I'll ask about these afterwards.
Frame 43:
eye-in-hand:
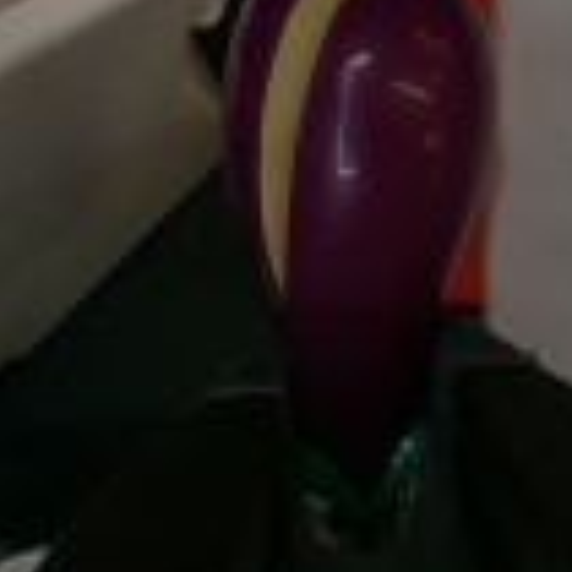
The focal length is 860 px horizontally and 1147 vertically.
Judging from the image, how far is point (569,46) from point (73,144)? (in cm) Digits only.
14.8

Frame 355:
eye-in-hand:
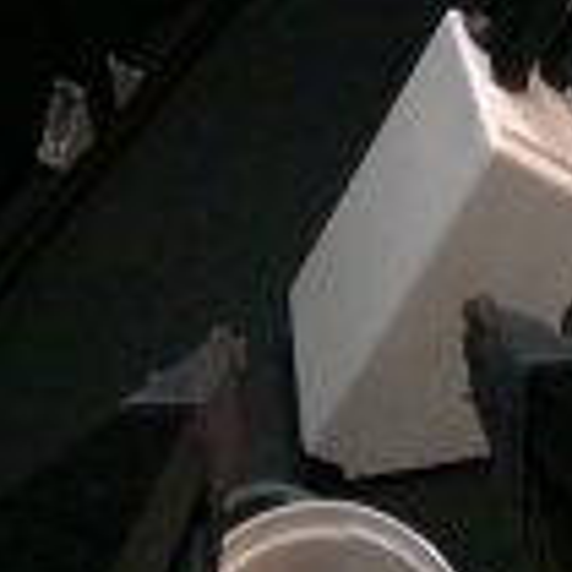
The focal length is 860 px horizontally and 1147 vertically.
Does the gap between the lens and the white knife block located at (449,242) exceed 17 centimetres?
Yes.

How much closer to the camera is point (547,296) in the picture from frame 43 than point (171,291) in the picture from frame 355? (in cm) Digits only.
20.1

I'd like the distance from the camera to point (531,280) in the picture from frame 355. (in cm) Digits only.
32.4

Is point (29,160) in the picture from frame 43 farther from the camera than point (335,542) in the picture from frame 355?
No.

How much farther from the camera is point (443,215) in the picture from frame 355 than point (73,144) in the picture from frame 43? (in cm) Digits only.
10.3

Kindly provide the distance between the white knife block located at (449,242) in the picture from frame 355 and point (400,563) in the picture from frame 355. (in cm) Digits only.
8.8

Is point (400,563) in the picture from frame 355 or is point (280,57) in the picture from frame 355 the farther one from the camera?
point (280,57) in the picture from frame 355

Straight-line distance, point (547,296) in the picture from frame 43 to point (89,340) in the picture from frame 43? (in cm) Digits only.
14.7

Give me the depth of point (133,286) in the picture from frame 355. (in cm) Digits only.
46.1

